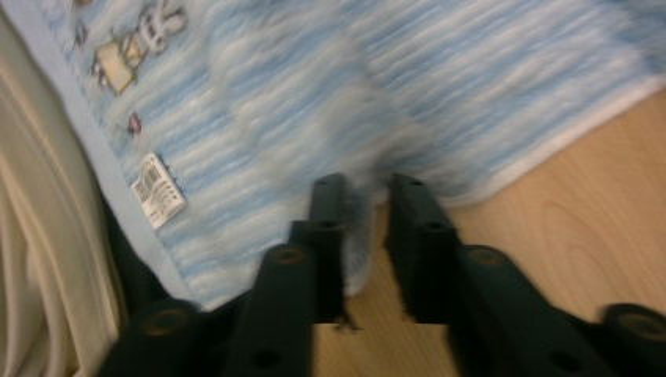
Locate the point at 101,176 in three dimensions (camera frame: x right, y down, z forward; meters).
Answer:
(-0.114, -0.006, 0.167)

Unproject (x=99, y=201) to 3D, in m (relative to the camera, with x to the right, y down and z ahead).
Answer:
(-0.115, 0.007, 0.168)

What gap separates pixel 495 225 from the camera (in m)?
0.151

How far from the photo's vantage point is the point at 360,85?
0.472ft

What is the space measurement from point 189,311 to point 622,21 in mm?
203

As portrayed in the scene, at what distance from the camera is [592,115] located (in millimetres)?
154

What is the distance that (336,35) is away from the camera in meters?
0.147

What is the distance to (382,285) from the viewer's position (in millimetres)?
147

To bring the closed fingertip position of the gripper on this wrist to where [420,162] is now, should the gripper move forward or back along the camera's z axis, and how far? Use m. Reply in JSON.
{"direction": "forward", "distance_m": 0.032}

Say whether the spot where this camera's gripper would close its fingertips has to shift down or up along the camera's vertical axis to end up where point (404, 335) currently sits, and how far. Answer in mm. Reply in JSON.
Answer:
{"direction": "down", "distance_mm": 58}

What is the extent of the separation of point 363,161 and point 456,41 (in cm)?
6.7

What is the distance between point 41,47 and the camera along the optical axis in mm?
161

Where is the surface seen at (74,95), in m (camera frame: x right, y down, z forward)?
(-0.125, -0.045, 0.164)

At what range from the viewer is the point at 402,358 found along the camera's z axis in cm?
14.8

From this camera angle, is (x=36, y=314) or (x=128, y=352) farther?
(x=36, y=314)

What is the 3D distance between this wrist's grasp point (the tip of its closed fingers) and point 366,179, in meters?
0.032

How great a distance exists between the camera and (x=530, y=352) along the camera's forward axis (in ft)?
0.161

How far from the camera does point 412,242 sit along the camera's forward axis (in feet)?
0.265

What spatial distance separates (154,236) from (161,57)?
0.276ft

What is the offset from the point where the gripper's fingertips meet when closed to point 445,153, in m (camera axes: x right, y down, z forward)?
(0.038, -0.021, 0.030)

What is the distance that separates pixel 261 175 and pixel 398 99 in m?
0.067

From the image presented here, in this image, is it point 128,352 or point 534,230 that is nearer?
point 128,352

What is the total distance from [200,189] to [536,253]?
155mm
